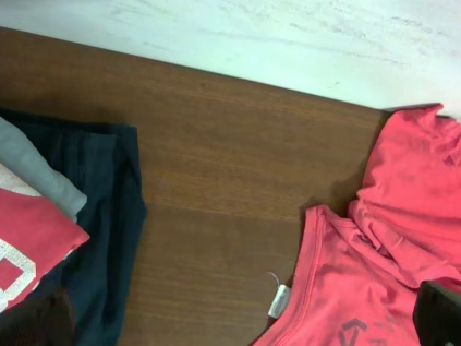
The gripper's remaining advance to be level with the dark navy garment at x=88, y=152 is 19 cm.
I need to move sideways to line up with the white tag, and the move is 3 cm to the right.
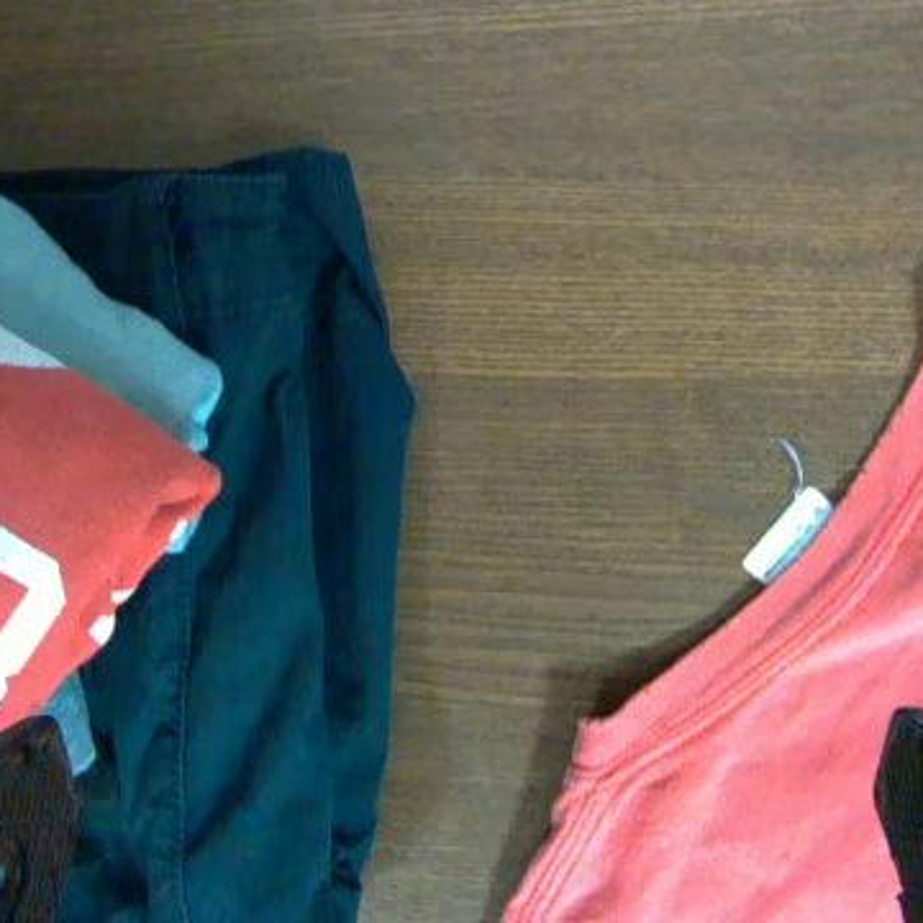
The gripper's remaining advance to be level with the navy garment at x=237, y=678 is 11 cm.
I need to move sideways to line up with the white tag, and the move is 10 cm to the right.
